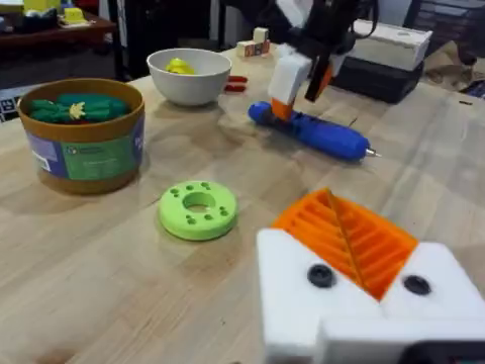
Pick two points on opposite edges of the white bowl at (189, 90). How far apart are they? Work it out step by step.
Actual size ≈ 12.9 cm
Opposite edges: (152, 77), (227, 77)
Apparent size = 227 − 152 = 75 px
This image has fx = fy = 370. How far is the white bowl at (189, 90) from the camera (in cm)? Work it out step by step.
Distance from the camera = focal length × actual size / apparent size = 370 × 12.9 / 75 = 63.6 cm
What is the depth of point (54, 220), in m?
0.405
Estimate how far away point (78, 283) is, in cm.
34.1
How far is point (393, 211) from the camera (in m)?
0.468
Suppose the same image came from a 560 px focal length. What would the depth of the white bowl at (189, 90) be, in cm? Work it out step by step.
Distance from the camera = focal length × actual size / apparent size = 560 × 12.9 / 75 = 96.3 cm
